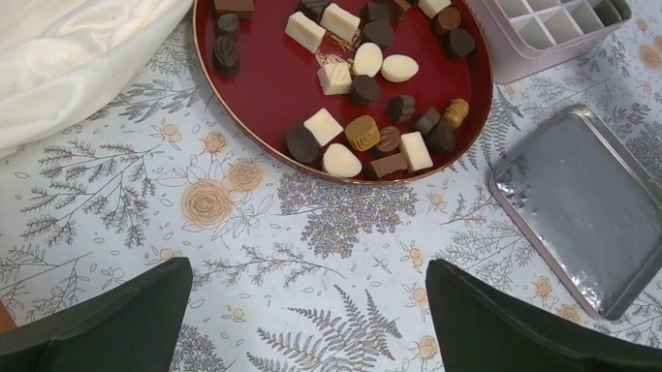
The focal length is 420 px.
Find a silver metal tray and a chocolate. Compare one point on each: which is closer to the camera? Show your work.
Silver metal tray: at (602, 224), depth ≈ 43.6 cm
Chocolate: at (226, 51), depth ≈ 36.7 cm
Depths: 36.7 < 43.6
Closer to the camera: chocolate
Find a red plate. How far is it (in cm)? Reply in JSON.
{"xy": [271, 96], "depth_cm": 38.2}
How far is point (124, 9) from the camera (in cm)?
33.3
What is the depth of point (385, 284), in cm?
35.8
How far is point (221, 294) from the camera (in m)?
0.321
